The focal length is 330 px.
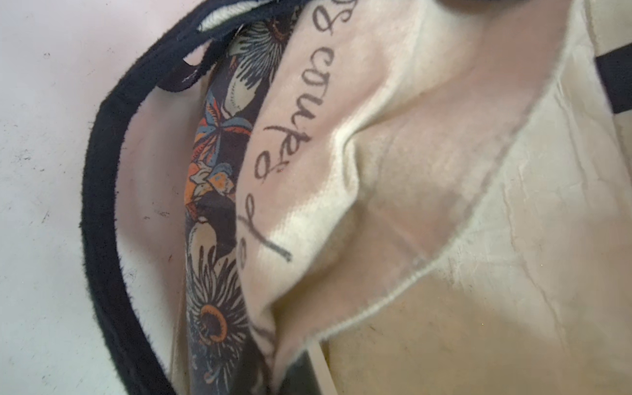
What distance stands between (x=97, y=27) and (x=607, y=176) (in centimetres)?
35.1

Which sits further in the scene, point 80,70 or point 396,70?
point 80,70

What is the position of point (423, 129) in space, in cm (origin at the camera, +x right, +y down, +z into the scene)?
(2.7, -1.7, 8.9)

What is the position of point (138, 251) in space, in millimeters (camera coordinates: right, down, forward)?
(-106, 30, 186)

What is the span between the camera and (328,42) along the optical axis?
9.1cm

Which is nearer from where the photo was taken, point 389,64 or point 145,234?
point 389,64

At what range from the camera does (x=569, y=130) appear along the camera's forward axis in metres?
0.238

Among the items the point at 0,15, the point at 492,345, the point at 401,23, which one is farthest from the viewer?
the point at 492,345

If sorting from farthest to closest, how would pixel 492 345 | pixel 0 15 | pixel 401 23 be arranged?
1. pixel 492 345
2. pixel 0 15
3. pixel 401 23

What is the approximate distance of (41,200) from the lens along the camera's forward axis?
0.153 meters

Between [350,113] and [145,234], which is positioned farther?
[145,234]

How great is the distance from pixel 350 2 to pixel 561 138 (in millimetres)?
211

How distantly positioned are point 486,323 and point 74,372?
244 millimetres

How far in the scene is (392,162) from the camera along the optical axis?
9.0 cm

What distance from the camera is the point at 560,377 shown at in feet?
0.761

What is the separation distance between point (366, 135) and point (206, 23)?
5.9 cm

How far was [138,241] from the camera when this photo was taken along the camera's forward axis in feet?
0.613

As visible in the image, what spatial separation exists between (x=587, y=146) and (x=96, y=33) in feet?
1.094

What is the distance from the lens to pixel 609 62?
0.715ft

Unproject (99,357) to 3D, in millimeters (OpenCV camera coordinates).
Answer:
(-111, 77, 162)

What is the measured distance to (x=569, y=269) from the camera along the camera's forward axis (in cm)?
25.0

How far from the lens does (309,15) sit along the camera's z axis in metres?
0.092

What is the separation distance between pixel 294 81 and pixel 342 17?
0.021 meters
